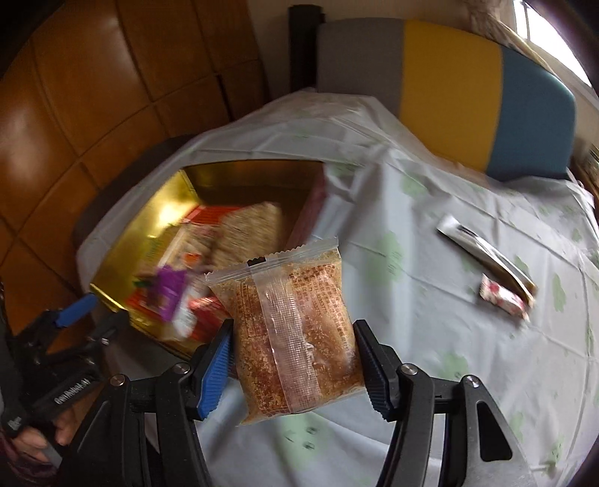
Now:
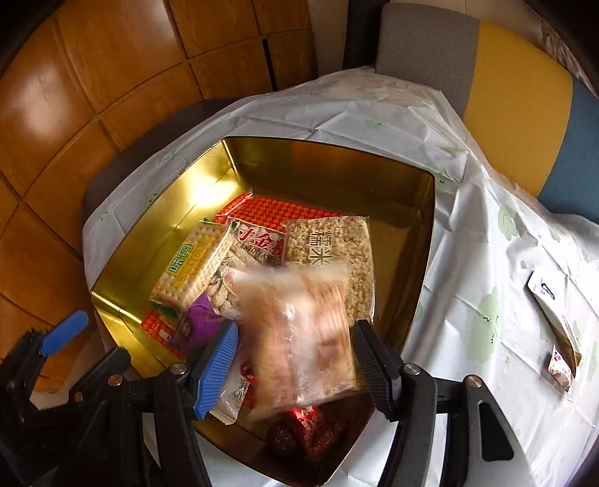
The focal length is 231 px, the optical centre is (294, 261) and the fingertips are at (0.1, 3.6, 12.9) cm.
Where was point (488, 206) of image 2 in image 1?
[386, 175]
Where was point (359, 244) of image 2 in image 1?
[267, 219]
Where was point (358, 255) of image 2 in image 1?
[266, 226]
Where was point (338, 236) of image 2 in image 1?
[253, 217]
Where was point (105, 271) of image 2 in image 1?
[98, 276]
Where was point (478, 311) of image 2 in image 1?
[374, 251]
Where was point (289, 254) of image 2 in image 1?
[220, 234]
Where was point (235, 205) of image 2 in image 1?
[193, 215]
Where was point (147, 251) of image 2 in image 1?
[130, 256]
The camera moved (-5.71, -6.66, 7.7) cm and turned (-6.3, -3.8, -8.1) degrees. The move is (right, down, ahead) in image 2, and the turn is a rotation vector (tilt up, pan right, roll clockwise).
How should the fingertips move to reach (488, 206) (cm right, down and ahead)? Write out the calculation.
Match in image 1: (386, 175)
Lens distortion: too large to triangulate
Depth ≈ 19.3 cm
Right of the camera ≈ 22.9 cm
Down from the camera ≈ -6.5 cm
From the fingertips = (right, down, depth) - fingertips = (22.9, -6.5, 19.3) - (0.1, 3.6, 12.9) = (22.8, -10.1, 6.4) cm
Would the fingertips close on that exact spot? no
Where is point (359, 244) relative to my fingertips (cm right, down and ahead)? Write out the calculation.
Match in image 1: (267, 219)
Lens distortion: small
Corrected for the turn = (267, 219) rotated by (6.3, 3.8, 8.1) degrees = (290, 190)
Parallax in x = 290 - 359 = -69 px
Pixels from centre = 290 - 294 = -4 px
Depth = (focal length * move right - pixels from centre * move ahead) / parallax = (231 * (-5.71) - (-4) * 7.7) / (-69) = (-1319.01 - (-30.8)) / (-69) = -1288.21 / (-69) = 18.7 cm
Right of the camera = (x - centre x) * depth / focal length = (359 - 294) * 18.7 / 231 = 5.3 cm
Down from the camera = (y - centre y) * depth / focal length = (244 - 261) * 18.7 / 231 = -1.4 cm
From the fingertips = (right, down, depth) - fingertips = (5.3, -1.4, 18.7) - (0.1, 3.6, 12.9) = (5.2, -5.0, 5.8) cm
Would the fingertips close on that exact spot? no
